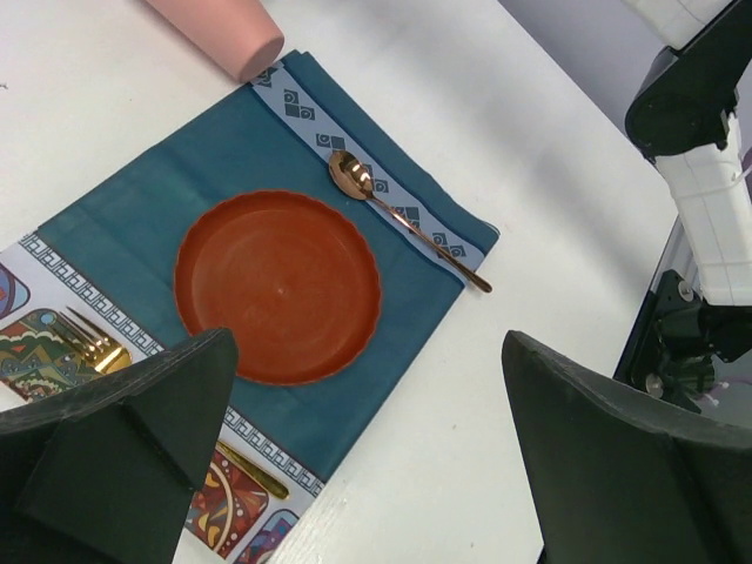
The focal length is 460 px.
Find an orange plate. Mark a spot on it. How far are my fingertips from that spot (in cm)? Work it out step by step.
Where the fingertips would meet: pixel (367, 336), depth: about 15.0 cm
Orange plate: pixel (275, 267), depth: about 41.0 cm
Forward = object depth - fingertip depth = 41.0 - 15.0 = 26.0 cm
Right of the fingertips: about -8.9 cm
Down from the fingertips: about -3.3 cm
Total distance = sqrt(forward^2 + right^2 + down^2) = sqrt(26.0^2 + (-8.9)^2 + (-3.3)^2) = 27.7 cm
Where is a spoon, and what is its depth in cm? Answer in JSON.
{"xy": [350, 176], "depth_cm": 44.9}
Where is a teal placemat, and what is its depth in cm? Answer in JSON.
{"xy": [267, 138], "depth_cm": 44.5}
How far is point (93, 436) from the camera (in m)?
0.079
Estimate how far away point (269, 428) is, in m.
0.369
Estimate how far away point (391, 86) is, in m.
0.528
